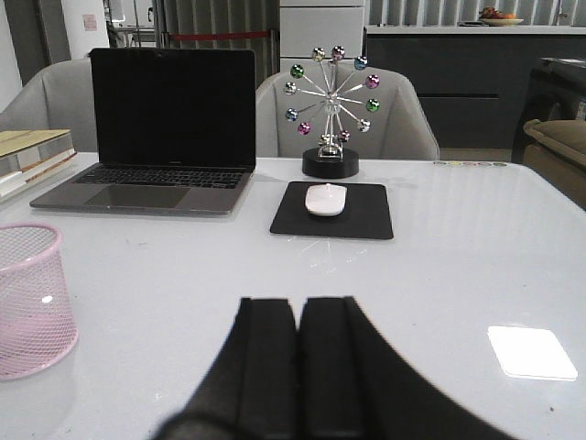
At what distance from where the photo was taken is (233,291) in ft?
1.546

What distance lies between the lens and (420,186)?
0.756 m

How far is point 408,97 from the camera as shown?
0.985 m

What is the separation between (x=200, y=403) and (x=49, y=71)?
133.0 cm

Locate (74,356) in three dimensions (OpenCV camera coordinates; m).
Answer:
(-0.182, 0.124, 0.383)

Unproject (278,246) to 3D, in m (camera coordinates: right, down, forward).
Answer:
(-0.014, 0.046, 0.563)

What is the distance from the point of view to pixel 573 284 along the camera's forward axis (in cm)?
47.8

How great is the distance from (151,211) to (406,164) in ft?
1.577

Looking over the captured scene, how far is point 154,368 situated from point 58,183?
0.529 meters

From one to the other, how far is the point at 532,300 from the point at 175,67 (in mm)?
657

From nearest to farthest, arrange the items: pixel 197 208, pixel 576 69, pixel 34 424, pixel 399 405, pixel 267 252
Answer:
pixel 399 405
pixel 34 424
pixel 267 252
pixel 197 208
pixel 576 69

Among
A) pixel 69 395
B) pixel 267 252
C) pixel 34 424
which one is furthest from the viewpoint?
pixel 267 252

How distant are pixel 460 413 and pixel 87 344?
39.3cm

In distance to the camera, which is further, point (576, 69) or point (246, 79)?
point (576, 69)

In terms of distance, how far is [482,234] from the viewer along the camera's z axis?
59.1 cm

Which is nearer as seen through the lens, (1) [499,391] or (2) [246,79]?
(1) [499,391]

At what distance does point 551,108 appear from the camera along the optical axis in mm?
1830

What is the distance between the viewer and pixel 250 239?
579 millimetres

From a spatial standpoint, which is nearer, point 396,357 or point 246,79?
point 396,357

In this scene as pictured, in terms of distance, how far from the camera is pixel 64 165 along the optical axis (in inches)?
33.15

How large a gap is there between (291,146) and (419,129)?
11.95 inches

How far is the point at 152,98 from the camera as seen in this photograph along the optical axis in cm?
81.5

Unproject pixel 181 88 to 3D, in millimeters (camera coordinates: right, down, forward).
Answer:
(-193, -215, 806)
